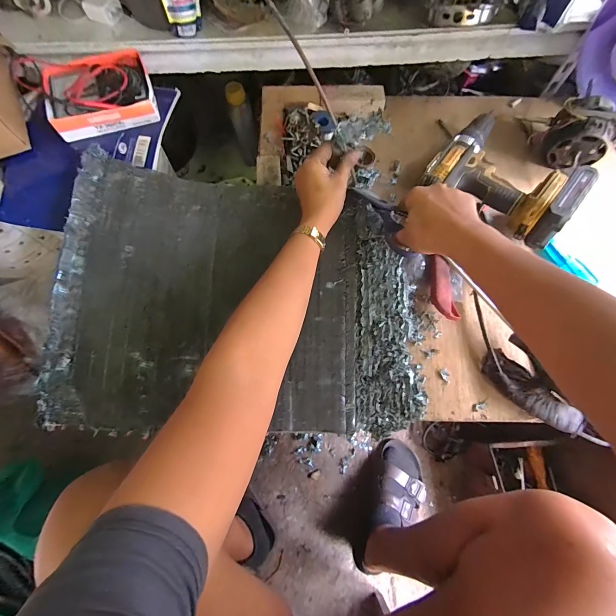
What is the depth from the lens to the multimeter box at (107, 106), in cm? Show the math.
Edges: (45, 107), (151, 82)
Real span parallel to the image plane ≈ 18.2 cm
Span in the image = √((151 - 45)² + (107 - 82)²) = 109 px
Focal length ≈ 310 px
Depth = focal length × real span / span in the image = 310 × 18.2 / 109 = 51.8 cm
